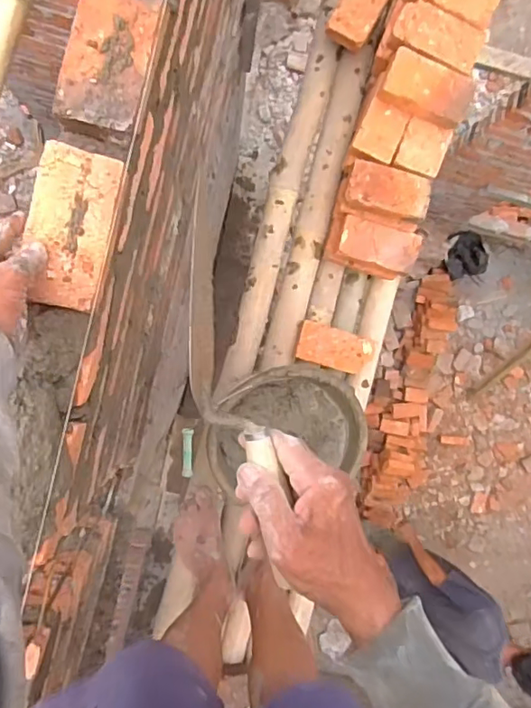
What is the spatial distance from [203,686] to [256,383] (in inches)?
17.98

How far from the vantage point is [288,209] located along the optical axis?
1.152 metres

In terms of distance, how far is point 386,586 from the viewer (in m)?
0.371

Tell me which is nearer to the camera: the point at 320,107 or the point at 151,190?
the point at 151,190

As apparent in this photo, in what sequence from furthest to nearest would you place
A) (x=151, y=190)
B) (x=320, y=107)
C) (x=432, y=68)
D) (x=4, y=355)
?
1. (x=320, y=107)
2. (x=432, y=68)
3. (x=151, y=190)
4. (x=4, y=355)

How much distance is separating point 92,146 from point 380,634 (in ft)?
1.672

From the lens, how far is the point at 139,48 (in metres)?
0.530

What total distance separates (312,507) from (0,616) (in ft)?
0.649

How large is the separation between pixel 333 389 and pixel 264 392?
0.138 meters

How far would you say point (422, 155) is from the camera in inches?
41.61

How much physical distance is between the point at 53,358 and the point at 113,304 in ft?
0.386

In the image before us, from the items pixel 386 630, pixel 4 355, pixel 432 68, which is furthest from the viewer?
pixel 432 68

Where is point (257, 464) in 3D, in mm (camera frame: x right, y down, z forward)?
(-6, 83, 404)

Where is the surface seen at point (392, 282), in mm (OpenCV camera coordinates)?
(278, -157, 1182)

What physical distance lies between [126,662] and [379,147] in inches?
37.61

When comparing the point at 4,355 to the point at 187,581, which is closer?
the point at 4,355

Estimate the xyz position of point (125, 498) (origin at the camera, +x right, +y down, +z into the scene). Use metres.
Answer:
(-0.334, 0.344, 1.282)

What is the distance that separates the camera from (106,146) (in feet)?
1.804

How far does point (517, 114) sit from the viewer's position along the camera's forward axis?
6.901 feet

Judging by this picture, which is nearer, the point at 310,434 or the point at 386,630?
the point at 386,630

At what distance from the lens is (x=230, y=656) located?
1.219 m

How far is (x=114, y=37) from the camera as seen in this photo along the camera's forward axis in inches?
20.79

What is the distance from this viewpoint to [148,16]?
0.531 meters
